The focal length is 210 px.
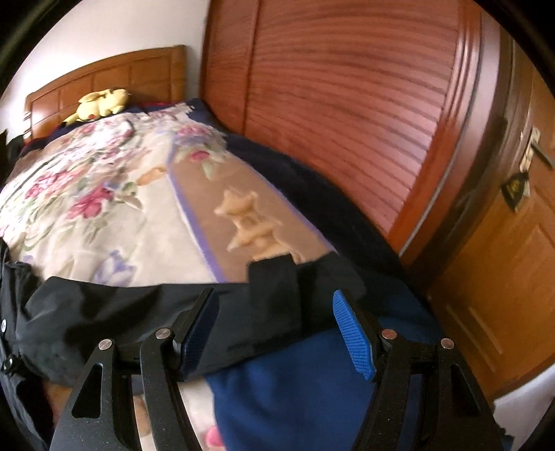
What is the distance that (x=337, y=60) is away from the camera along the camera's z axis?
29.5 centimetres

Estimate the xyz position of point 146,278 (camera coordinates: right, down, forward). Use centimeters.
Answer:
(-17.5, 5.8, 25.6)

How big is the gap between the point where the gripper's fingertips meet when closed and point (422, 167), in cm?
28.0

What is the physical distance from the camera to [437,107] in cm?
19.3

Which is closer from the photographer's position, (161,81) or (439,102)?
(439,102)

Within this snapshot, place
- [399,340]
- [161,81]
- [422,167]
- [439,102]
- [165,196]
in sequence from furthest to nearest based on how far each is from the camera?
[161,81] > [165,196] > [422,167] > [439,102] > [399,340]

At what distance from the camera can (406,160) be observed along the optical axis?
27.3cm

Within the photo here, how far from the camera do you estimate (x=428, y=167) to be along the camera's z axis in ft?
0.793

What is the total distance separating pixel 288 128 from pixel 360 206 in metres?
0.260

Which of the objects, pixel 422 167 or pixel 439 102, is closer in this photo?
pixel 439 102

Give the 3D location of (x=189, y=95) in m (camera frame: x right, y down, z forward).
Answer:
(-0.609, -0.992, 1.223)

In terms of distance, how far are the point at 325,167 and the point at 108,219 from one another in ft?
1.457

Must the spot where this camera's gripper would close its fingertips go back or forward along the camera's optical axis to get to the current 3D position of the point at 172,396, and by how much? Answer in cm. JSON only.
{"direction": "back", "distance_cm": 8.7}

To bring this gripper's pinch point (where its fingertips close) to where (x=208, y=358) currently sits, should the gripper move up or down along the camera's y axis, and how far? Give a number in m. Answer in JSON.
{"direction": "down", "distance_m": 0.073}

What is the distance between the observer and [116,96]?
835 mm

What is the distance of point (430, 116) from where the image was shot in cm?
20.8

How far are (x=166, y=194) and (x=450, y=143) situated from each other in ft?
1.606

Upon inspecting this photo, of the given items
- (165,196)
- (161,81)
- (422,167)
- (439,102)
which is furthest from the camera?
(161,81)

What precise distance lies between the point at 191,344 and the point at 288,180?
1.182 feet

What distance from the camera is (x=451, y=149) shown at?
199 mm

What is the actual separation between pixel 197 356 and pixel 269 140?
0.590 m

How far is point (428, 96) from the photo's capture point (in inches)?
7.73

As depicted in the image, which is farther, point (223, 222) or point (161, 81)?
point (161, 81)

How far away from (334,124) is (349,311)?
1.249 feet

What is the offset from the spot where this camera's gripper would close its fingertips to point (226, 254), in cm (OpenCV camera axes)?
(-6.6, -1.1, 15.9)

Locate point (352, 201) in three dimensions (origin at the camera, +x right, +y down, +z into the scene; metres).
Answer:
(0.143, -0.062, 0.382)

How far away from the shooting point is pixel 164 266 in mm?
276
